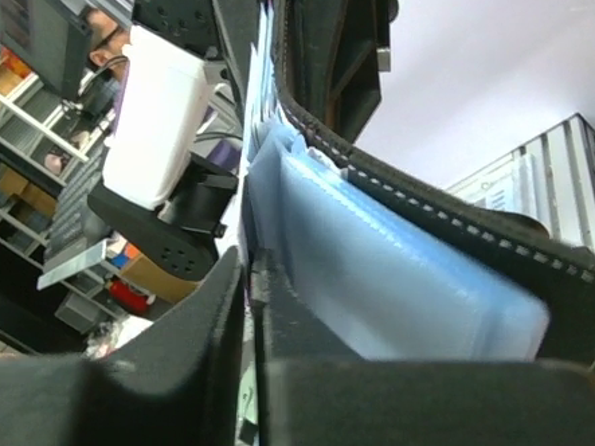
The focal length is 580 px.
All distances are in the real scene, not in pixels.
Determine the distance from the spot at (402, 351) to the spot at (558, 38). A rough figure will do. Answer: Straight line: 0.6 m.
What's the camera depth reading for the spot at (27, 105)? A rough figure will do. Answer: I'd say 4.2 m.
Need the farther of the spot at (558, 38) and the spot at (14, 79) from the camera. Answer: That's the spot at (14, 79).
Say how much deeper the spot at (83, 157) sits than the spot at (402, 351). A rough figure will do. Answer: About 4.1 m further away.
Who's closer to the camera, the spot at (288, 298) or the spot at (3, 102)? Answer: Closer: the spot at (288, 298)
